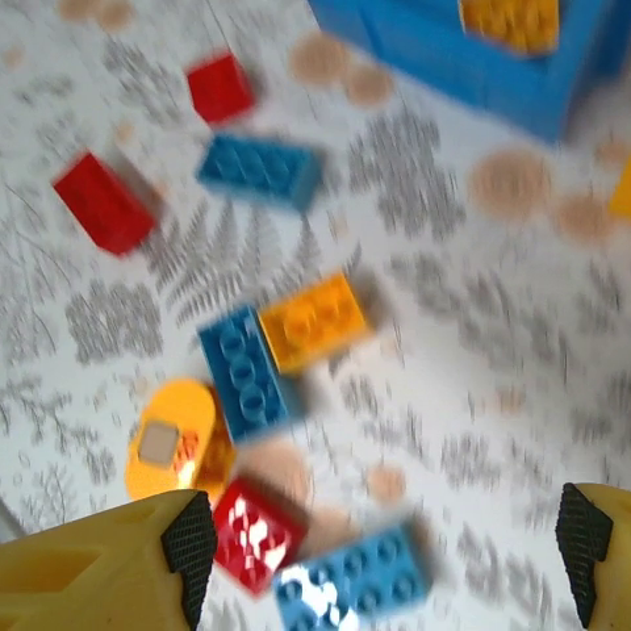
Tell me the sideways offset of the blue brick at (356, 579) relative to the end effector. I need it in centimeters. Left by 1.0 cm.
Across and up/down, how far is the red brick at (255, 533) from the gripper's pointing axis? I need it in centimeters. Left by 5.7 cm, then down by 11.8 cm.
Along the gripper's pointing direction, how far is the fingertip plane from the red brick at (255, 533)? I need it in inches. About 4.0 in.
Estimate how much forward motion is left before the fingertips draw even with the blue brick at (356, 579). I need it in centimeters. About 8.1 cm.
